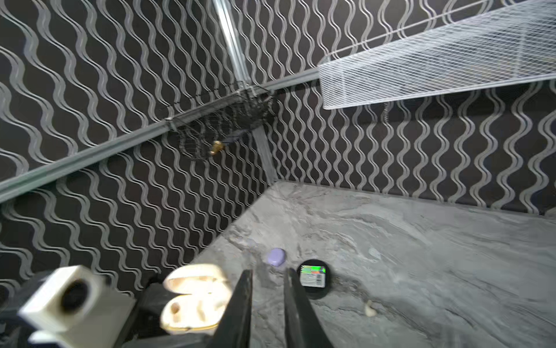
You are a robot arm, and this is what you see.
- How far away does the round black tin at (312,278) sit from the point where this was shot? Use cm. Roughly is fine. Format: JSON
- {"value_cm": 44}
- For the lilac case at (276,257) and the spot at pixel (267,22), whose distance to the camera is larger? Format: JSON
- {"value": "spot at pixel (267,22)"}
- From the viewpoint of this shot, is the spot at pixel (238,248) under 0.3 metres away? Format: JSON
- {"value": false}
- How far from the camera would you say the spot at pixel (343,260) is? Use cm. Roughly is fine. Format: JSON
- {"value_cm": 48}
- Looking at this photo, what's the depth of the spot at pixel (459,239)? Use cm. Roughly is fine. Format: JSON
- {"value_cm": 44}
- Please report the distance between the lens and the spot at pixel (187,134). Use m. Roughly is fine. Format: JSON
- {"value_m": 0.64}
